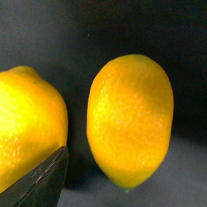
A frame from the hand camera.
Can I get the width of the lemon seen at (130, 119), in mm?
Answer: 48 millimeters
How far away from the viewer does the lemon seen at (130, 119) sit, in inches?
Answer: 3.7 inches
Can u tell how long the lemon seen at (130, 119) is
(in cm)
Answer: 7.8 centimeters
